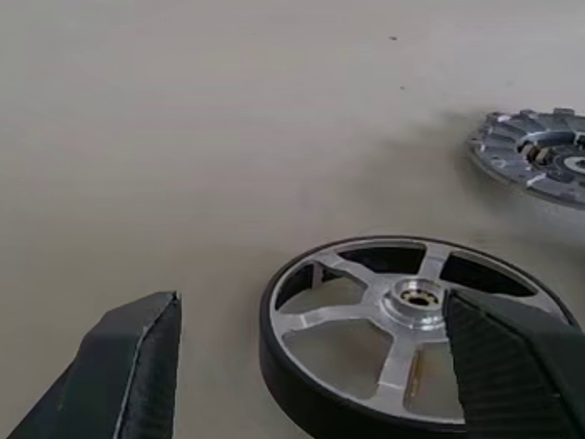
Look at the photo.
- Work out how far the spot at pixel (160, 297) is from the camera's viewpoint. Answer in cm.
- 9.8 cm
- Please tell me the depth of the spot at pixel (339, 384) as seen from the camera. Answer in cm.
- 17.0 cm
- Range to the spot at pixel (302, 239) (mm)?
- 226 mm
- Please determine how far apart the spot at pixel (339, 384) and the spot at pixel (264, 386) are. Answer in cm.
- 2.2 cm
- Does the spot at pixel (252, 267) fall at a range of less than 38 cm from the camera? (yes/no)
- Yes
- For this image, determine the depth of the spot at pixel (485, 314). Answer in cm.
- 8.9 cm
